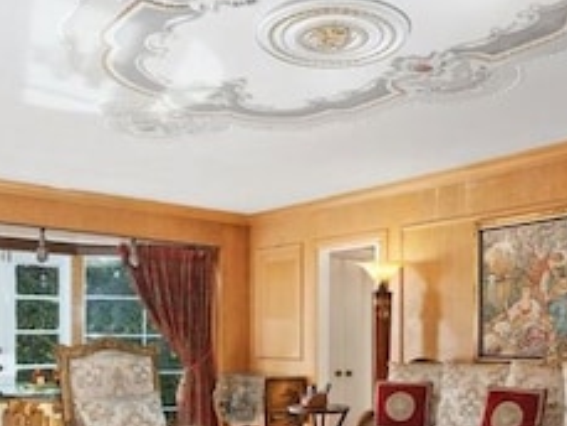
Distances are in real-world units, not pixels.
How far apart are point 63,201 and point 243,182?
1.65m

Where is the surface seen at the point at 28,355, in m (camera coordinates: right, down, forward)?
(-2.29, 1.31, 5.98)

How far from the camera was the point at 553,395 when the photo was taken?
3981mm

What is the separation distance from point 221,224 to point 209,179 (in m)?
1.52

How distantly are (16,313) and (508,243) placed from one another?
4226 mm

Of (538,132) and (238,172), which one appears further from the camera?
(238,172)

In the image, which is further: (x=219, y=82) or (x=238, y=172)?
(x=238, y=172)

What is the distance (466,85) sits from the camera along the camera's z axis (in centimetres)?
350

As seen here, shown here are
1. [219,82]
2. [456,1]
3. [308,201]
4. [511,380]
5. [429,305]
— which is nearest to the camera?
[456,1]

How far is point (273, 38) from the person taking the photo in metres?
2.96

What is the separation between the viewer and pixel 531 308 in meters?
4.46

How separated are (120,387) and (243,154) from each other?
71.4 inches

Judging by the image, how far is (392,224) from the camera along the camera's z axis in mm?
5670

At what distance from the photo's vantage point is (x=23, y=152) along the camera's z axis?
15.6 feet

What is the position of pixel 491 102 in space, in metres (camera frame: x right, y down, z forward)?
(1.15, -0.58, 3.77)

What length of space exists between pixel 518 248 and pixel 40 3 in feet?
11.0

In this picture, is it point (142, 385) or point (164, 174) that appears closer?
point (142, 385)

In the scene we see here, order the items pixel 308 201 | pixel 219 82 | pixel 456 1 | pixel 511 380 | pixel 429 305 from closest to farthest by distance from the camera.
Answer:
pixel 456 1
pixel 219 82
pixel 511 380
pixel 429 305
pixel 308 201

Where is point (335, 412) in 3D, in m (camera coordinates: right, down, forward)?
(0.44, 1.68, 5.35)

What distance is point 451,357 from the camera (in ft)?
16.3

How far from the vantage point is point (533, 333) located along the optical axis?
441 centimetres

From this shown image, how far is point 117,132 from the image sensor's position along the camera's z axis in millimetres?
4314

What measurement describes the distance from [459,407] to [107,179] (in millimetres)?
3270
